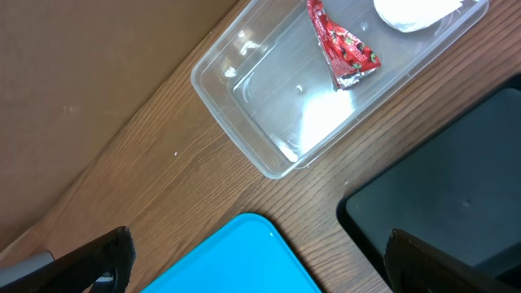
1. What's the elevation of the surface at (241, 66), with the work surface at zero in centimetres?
1.8
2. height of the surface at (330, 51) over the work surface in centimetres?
2.9
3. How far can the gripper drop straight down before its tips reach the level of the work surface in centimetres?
30.7
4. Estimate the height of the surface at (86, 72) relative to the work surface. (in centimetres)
14.2
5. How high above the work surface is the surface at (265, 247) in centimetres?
0.0
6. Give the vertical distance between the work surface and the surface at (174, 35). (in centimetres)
5.8
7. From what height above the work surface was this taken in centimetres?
39.6
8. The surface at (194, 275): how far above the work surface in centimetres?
0.0
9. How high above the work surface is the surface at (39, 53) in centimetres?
20.4
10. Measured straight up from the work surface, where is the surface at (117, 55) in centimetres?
11.8
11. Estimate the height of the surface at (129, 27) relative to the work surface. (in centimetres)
13.1
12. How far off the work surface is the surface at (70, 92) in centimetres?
14.2
